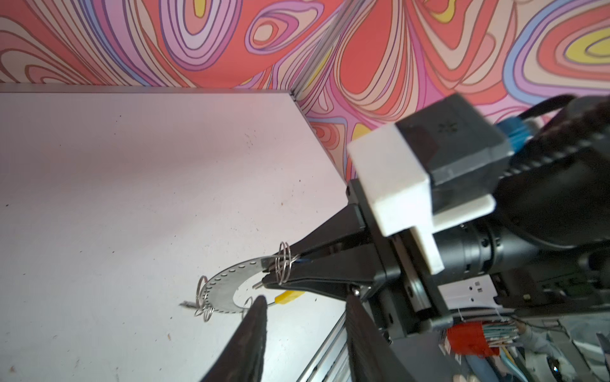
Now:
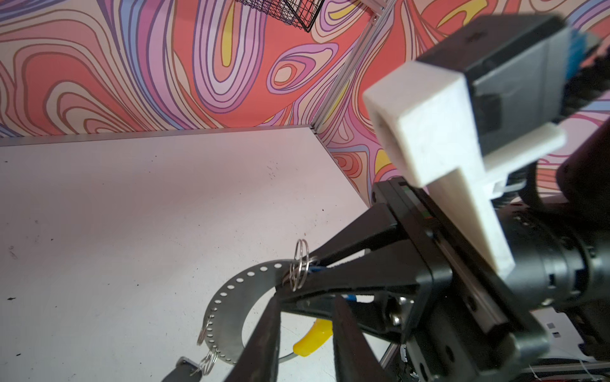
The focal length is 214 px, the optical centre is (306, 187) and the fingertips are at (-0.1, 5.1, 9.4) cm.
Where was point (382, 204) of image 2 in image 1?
[354, 205]
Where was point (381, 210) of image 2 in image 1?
[353, 211]
